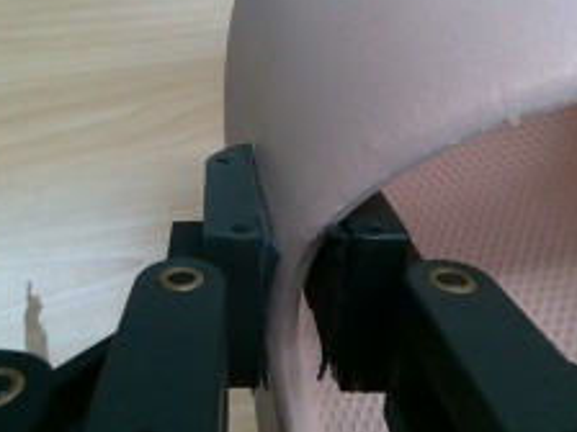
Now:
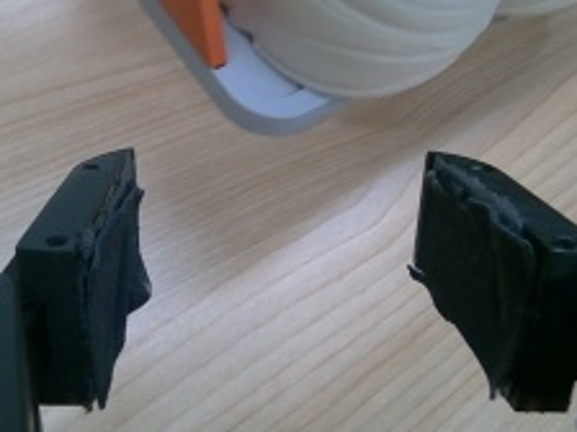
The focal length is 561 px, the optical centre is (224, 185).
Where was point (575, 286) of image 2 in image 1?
on the gripper
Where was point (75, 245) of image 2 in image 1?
on the gripper
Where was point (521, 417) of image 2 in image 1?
out of view
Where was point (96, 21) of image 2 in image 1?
hidden
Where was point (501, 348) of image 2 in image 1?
on the gripper
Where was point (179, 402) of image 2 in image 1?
out of view
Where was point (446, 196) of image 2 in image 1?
on the gripper
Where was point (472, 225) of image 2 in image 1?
on the gripper
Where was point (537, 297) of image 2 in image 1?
on the gripper
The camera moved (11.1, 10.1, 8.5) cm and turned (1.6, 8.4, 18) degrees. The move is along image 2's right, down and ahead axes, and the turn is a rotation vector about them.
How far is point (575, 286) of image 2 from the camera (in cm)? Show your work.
Same point in image 1: it moves with the camera, so can't triangulate
Estimated depth ≈ 7.3 cm
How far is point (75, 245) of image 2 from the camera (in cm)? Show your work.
Same point in image 1: it moves with the camera, so can't triangulate
Estimated depth ≈ 7.2 cm
